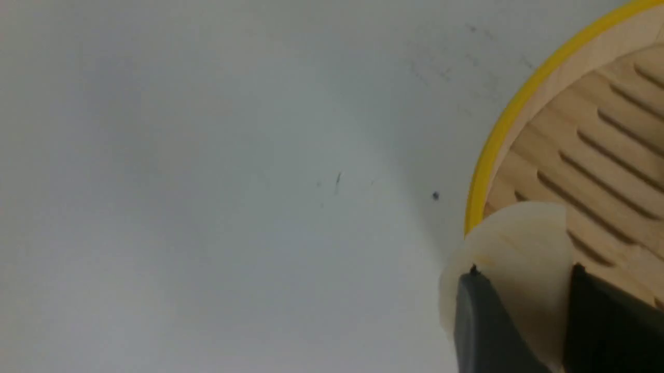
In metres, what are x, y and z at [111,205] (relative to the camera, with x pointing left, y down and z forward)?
(0.181, 0.008, 0.372)

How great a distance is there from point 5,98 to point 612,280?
53.4 cm

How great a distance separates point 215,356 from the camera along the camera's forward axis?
29.8 cm

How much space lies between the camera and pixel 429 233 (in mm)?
284

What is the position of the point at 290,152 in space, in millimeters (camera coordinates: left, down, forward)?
(37, -31, 336)

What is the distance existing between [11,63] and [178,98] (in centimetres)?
22.8

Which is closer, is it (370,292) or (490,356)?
(490,356)

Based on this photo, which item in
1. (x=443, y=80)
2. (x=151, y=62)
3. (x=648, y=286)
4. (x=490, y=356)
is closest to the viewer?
(x=490, y=356)

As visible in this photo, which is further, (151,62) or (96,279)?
(151,62)

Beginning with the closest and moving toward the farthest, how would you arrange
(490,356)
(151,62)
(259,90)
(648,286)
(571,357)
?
(490,356), (571,357), (648,286), (259,90), (151,62)

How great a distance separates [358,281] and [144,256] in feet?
0.537

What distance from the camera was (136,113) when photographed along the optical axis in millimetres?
399

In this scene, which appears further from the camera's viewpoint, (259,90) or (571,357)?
(259,90)

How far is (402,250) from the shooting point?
0.285m

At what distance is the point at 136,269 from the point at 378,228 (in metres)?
0.181

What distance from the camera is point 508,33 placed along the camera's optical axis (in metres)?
0.313

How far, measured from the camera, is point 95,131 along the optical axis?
40.7cm

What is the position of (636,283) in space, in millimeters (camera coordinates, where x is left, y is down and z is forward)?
(-130, 39, 209)

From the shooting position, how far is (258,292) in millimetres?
305

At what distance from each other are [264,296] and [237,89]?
0.167 m

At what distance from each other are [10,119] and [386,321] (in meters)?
0.412

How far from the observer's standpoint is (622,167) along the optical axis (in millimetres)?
231

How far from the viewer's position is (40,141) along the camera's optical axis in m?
0.425
